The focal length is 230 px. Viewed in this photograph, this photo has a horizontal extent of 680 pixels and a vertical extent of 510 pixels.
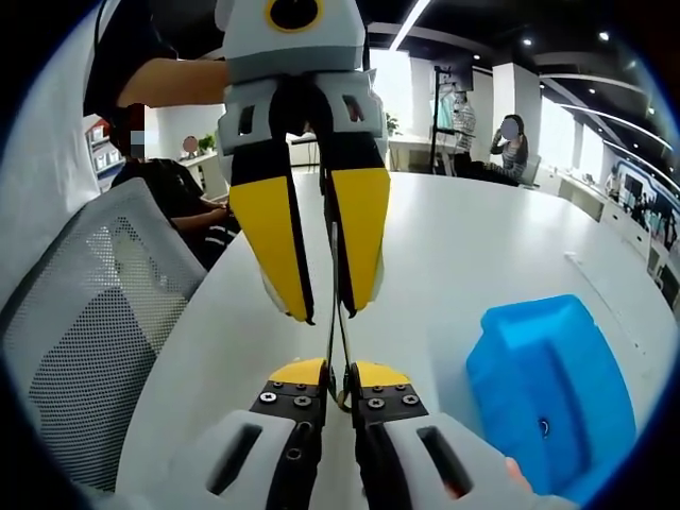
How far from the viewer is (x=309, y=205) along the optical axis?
41.0 centimetres

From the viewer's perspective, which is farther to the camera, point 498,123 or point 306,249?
point 498,123

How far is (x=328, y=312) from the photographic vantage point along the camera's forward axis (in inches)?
7.64

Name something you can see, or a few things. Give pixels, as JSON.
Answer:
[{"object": "tweezers", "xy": [340, 345]}, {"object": "container", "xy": [530, 350]}]

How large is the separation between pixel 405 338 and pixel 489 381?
7.8 cm

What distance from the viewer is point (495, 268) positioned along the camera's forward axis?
0.772ft

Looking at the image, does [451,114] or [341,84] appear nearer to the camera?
[341,84]

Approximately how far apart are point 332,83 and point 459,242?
10.66 inches

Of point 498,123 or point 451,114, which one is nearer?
point 451,114

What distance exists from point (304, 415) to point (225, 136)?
11.2 centimetres

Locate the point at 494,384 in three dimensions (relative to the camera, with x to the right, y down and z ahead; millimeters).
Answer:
(93, 75, 97)

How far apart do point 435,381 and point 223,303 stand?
204mm

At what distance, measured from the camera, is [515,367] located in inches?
3.21

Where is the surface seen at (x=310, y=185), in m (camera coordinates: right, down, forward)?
(-0.076, -0.186, 0.533)

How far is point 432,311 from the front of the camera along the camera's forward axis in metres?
0.189

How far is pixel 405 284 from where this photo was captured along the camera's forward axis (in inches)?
8.77

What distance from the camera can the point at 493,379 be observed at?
0.099 m

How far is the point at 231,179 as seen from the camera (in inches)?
2.76
